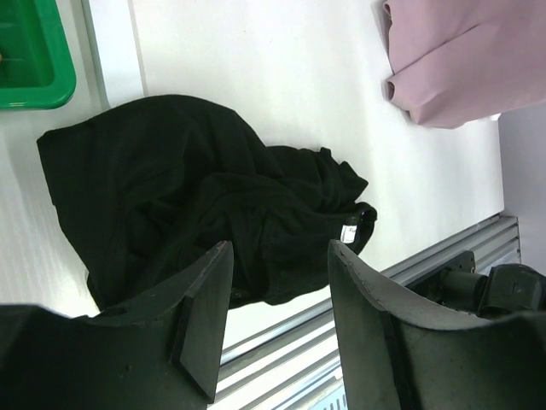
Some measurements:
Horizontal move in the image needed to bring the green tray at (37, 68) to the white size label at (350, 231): right.
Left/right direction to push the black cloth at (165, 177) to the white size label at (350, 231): right.
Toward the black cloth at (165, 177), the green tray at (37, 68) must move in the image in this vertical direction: down.
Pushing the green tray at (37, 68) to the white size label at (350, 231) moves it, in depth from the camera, farther
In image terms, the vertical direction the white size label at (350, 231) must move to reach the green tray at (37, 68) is up.
